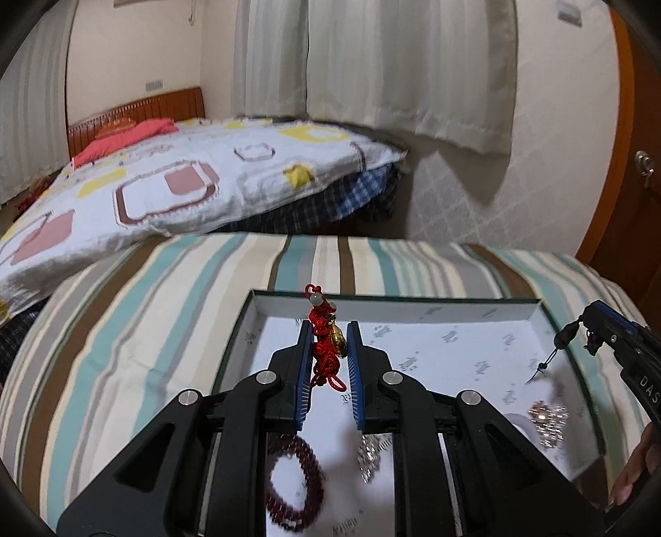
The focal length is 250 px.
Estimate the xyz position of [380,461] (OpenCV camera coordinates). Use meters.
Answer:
(0.036, 0.139, 0.140)

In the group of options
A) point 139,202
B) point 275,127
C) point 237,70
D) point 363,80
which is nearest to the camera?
point 139,202

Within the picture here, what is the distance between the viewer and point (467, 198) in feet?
2.54

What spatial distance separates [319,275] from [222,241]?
0.18 meters

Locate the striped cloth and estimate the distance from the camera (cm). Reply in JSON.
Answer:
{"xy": [165, 310], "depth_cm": 24.1}

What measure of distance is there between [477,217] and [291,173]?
638 millimetres

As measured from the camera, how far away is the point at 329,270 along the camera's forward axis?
0.30 meters

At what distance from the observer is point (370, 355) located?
0.296ft

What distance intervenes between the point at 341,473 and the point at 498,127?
823 mm

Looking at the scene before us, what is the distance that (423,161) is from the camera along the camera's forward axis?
0.83 meters

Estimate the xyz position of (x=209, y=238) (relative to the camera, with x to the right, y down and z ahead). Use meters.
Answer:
(-0.200, -0.046, 0.388)

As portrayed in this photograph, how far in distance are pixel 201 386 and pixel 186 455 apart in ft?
0.55

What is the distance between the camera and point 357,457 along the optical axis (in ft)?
0.47

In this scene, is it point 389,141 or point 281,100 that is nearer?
point 389,141

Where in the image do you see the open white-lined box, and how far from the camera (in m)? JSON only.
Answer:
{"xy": [413, 304], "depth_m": 0.232}

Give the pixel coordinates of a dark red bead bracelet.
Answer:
[291, 488]

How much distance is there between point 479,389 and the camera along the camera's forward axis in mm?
182

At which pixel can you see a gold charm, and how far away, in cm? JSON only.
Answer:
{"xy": [337, 339], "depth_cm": 11.1}

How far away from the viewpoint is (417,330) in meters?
0.24

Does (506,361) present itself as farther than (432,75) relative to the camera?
No

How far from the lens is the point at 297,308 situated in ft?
0.79
